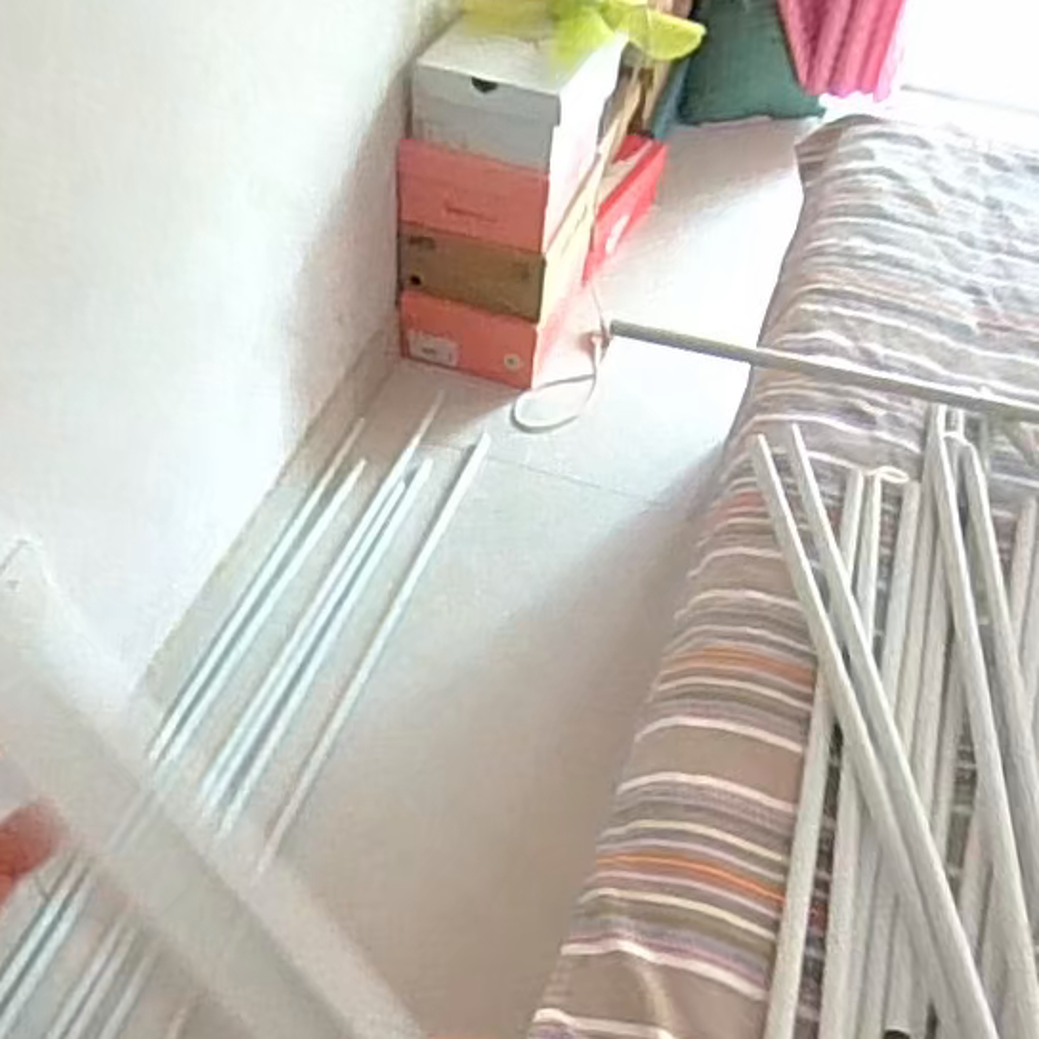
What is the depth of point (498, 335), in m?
1.711
